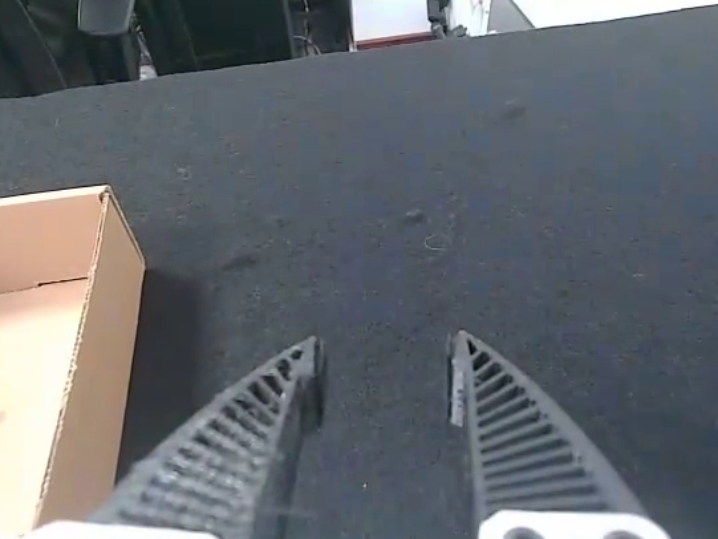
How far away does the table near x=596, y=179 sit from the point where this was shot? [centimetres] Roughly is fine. I'd say 39 centimetres.
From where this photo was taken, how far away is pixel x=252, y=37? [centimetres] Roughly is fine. It's about 144 centimetres away.
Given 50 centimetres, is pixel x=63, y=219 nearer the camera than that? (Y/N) Y
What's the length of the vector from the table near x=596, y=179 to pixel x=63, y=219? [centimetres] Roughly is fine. Estimated: 32 centimetres.
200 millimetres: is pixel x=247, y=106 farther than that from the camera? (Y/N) Y
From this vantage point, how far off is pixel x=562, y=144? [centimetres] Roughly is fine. Depth: 41 centimetres.
